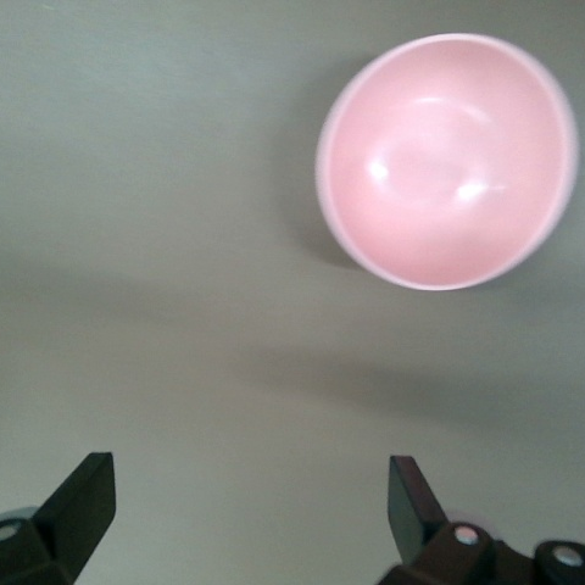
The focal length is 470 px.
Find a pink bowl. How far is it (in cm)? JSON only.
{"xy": [445, 159], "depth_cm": 29.8}
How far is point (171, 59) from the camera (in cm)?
30.4
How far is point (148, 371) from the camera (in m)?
0.368
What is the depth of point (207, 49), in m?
0.300
